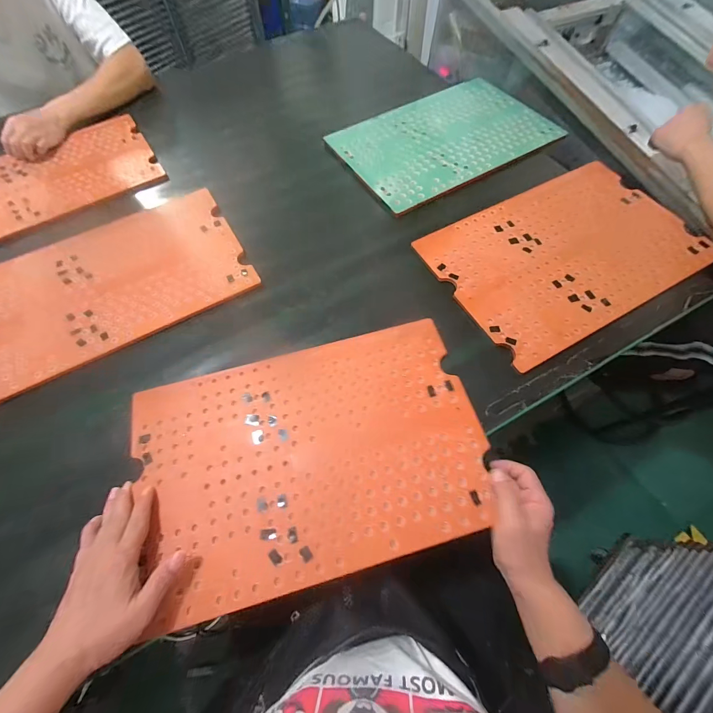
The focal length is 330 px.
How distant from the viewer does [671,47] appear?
978 millimetres

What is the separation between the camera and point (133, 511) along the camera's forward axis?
1.175ft

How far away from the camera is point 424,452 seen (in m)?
0.400

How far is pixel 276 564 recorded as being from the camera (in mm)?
350

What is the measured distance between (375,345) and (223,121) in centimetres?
75.2

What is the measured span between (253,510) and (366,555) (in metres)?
0.138

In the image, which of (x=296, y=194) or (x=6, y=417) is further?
(x=296, y=194)

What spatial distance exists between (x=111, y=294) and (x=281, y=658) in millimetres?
559

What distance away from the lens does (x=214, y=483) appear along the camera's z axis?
1.282 feet

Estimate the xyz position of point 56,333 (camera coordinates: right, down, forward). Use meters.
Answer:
(-0.450, -0.034, 0.489)

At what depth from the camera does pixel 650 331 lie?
1.549ft

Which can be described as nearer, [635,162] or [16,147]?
[635,162]

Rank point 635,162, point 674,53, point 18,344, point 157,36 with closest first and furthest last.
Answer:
point 18,344 < point 635,162 < point 674,53 < point 157,36

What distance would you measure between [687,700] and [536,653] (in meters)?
0.412

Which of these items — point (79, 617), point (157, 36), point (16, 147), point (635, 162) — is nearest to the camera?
point (79, 617)

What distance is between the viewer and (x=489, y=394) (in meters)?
0.441

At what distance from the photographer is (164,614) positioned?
12.95 inches

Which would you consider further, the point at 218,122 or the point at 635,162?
the point at 218,122

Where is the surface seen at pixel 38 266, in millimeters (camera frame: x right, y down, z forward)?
(-544, -155, 557)

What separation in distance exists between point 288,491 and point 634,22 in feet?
5.560

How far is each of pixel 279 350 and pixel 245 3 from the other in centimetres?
238.5

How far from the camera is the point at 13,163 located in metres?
0.715

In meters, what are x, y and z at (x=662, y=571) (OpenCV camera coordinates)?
(0.665, 0.467, 0.706)
